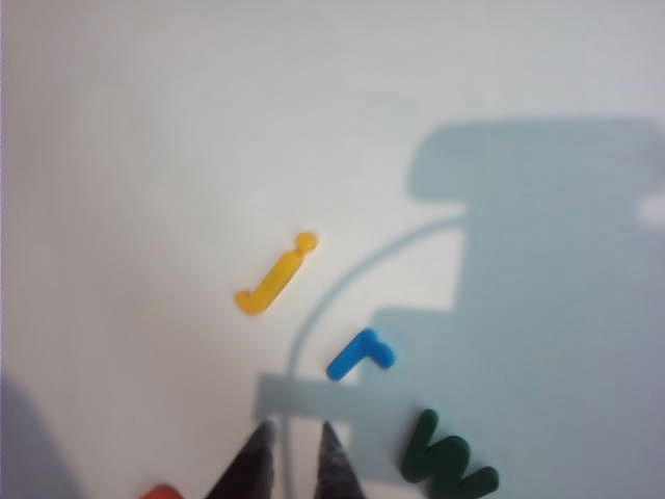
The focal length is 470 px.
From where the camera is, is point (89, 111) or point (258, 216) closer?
point (258, 216)

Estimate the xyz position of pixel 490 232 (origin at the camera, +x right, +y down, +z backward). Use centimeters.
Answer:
(5.3, -0.5, -16.4)

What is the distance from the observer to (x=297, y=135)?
7.45 inches

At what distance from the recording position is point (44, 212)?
9.14 inches

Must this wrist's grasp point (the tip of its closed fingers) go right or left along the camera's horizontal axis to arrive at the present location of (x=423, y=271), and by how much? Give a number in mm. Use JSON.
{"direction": "right", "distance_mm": 40}

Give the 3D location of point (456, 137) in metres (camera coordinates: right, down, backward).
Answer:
(0.042, -0.039, -0.169)

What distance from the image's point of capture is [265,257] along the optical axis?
0.192 meters

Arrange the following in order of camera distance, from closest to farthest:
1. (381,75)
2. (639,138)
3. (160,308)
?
1. (639,138)
2. (381,75)
3. (160,308)

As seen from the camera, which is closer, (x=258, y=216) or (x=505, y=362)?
(x=505, y=362)

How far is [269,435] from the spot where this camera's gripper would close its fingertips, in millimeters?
101

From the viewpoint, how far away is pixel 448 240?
169mm

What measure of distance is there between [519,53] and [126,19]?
174 millimetres

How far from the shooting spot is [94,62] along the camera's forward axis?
0.225 m

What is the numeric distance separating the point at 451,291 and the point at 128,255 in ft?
0.471

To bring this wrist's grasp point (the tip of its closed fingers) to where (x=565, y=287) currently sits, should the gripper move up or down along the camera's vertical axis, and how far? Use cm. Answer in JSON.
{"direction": "up", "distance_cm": 2.4}

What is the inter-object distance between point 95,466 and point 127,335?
0.206 ft

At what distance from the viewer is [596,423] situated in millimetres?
152

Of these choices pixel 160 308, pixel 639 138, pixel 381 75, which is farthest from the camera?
pixel 160 308

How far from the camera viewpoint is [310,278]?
186 mm

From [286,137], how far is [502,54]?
3.36 inches

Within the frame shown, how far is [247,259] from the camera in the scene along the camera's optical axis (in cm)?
19.5

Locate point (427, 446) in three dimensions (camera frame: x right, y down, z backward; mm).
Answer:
(31, 69, -165)

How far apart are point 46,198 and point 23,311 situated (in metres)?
0.057

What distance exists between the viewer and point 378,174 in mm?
178

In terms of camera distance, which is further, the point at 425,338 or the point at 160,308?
the point at 160,308

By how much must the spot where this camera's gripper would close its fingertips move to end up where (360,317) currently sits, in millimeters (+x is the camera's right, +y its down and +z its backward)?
(17, -11, -83)

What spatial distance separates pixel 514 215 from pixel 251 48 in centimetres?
12.5
